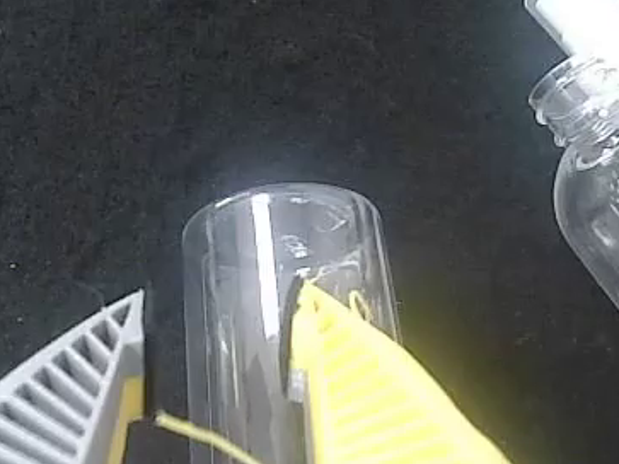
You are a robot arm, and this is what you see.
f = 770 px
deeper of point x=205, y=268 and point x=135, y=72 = point x=135, y=72
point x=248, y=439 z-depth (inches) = 5.2
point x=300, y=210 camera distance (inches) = 5.8
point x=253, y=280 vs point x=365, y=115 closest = point x=253, y=280
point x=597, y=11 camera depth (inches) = 8.1
